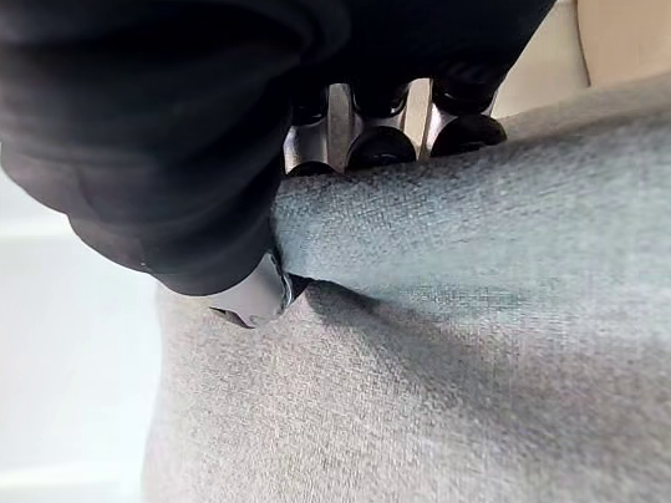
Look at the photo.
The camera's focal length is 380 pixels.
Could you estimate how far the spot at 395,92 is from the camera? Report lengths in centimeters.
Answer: The camera is 9.8 cm from the spot at 395,92.
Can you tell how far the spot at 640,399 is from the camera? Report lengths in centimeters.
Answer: The spot at 640,399 sits about 10.6 cm away.
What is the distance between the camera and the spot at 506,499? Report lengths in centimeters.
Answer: That's 10.7 cm.
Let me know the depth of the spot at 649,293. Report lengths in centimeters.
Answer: Its depth is about 10.6 cm.
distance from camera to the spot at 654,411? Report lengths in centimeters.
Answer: Around 10.4 cm.
